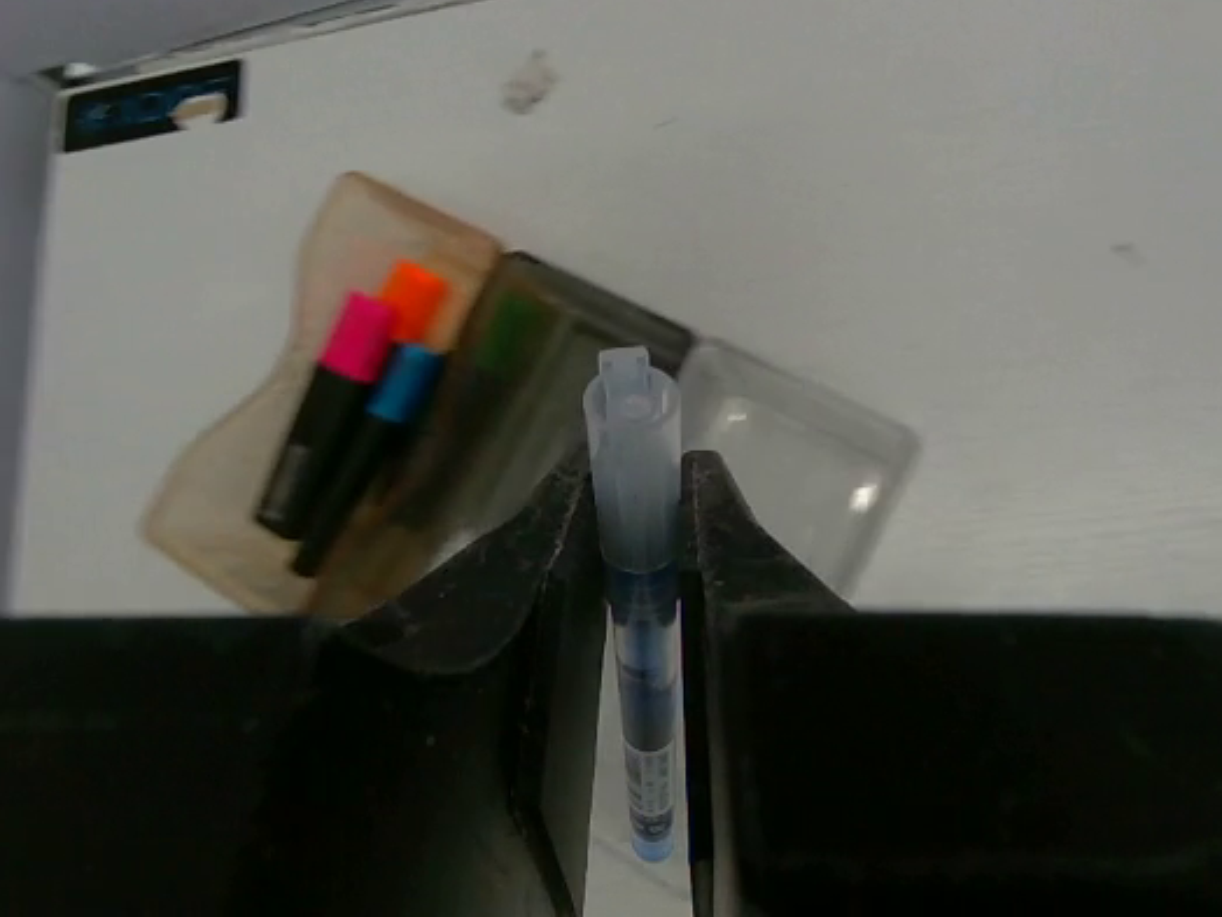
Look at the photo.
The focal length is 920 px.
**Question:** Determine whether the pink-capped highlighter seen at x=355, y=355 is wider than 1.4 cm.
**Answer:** Yes

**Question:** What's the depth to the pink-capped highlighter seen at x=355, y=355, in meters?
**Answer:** 0.374 m

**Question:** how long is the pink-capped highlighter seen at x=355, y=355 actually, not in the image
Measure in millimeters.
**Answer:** 105 mm

